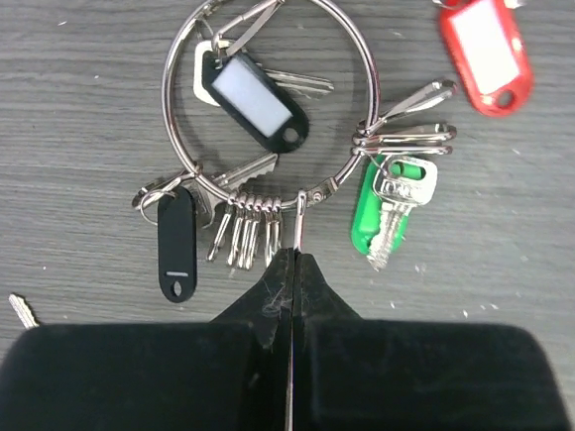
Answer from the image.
The direct distance between the green-headed key near (385,214) and the red-tagged key near (486,44) works out to 72 mm.
The green-headed key near (385,214) is at a depth of 161 mm.
The red-tagged key near (486,44) appears at a camera distance of 132 mm.
The surface at (332,241) has a depth from the camera of 174 mm.
The camera depth at the surface at (317,215) is 170 mm.
The camera sees the surface at (574,253) at a depth of 163 mm.
The estimated depth of the surface at (399,60) from the camera is 142 mm.
